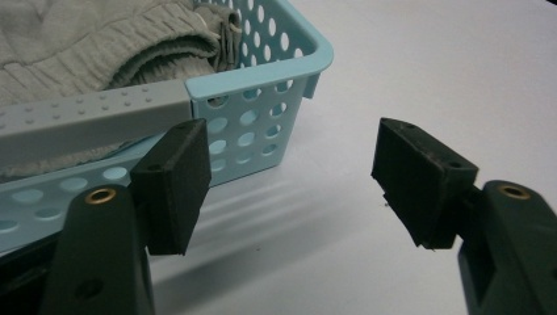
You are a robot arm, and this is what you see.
<question>What depth would a depth sensor at the camera report for the cloth at x=99, y=45? Roughly is fine.</question>
<answer>15 cm.</answer>
<question>Does the camera see the surface at x=338, y=260 from a shorter distance than the surface at x=167, y=155?</question>
<answer>No.</answer>
<question>Let me know the depth of the surface at x=323, y=19. Roughly is fine.</question>
<answer>33 cm.</answer>
<question>Estimate how far from the lens the surface at x=279, y=208 is. Roughly is fine.</question>
<answer>17 cm.</answer>
<question>From where the camera is, is the surface at x=251, y=292 the more distant one compared to the surface at x=432, y=72?</question>
<answer>No.</answer>
